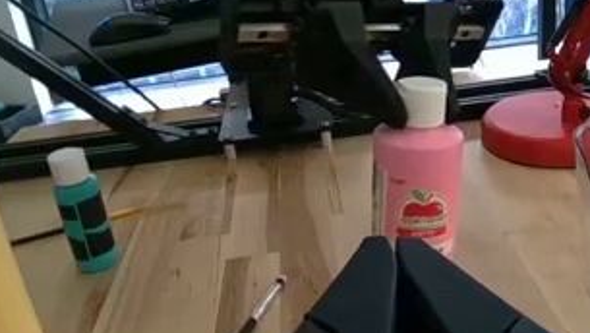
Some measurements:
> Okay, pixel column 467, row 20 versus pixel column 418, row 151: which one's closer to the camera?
pixel column 418, row 151
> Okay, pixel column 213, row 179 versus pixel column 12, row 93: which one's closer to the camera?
pixel column 213, row 179
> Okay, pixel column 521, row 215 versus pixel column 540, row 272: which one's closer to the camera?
pixel column 540, row 272
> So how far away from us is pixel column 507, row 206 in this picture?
20.5 in
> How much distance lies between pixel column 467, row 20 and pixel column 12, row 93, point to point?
140.5 in
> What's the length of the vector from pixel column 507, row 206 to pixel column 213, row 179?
11.7 in
